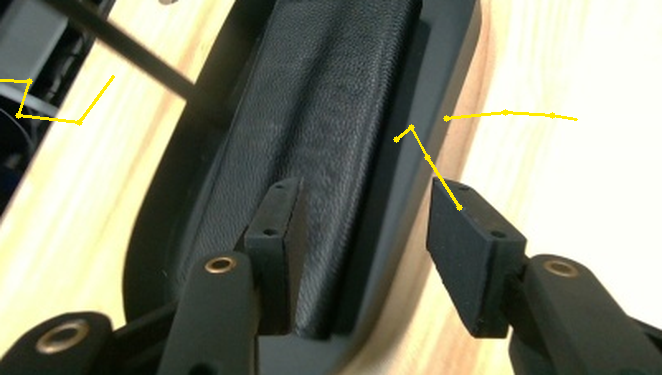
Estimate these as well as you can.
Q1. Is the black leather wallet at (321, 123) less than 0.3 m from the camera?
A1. Yes.

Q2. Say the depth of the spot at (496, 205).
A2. Its depth is about 0.166 m.

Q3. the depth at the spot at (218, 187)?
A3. That's 0.209 m.

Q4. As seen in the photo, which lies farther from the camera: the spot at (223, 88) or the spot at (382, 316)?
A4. The spot at (223, 88).

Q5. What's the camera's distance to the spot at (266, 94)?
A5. It's about 0.214 m away.

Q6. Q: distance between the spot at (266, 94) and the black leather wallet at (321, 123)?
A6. That's roughly 0.044 m.

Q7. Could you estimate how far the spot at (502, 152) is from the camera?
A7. Approximately 0.172 m.

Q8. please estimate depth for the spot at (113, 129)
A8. About 0.308 m.

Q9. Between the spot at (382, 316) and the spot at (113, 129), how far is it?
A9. Close to 0.275 m.

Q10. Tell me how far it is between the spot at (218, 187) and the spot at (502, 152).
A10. Roughly 0.154 m in a straight line.

